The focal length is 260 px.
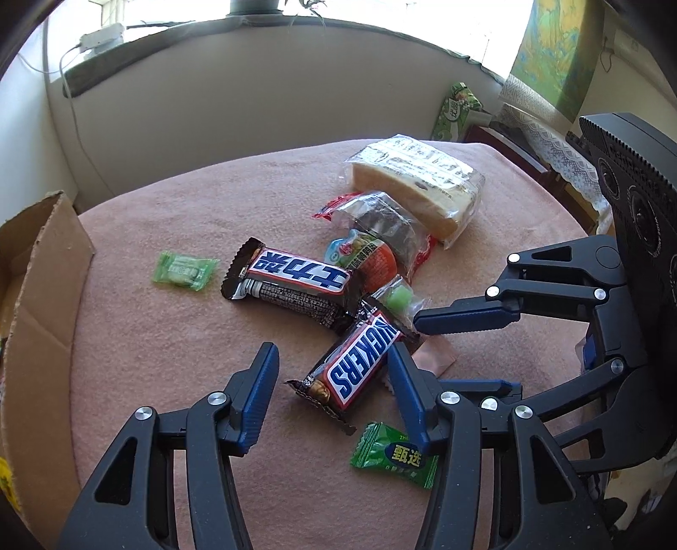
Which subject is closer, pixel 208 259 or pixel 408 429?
pixel 408 429

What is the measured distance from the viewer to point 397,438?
0.11 metres

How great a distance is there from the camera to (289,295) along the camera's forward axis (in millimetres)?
135

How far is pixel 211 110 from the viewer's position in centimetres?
45.3

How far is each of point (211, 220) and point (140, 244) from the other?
0.06m

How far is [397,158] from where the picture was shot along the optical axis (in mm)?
201

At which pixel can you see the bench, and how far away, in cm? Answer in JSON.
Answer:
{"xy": [169, 339], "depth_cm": 12.6}

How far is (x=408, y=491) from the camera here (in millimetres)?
93

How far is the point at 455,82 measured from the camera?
2.202 ft

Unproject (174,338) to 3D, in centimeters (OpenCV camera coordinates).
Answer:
(-9.1, 3.3, 12.7)

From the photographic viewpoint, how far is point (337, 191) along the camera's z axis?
0.723 ft

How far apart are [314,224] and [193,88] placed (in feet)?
1.70

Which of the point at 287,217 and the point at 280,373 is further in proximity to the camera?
the point at 287,217

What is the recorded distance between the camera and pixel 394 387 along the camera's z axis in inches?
4.13

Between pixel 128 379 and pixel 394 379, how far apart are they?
5.66 inches

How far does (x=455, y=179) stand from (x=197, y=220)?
20.9cm

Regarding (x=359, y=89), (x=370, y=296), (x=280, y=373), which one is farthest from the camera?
(x=359, y=89)

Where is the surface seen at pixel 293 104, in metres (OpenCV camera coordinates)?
(-0.102, -0.451, 0.547)
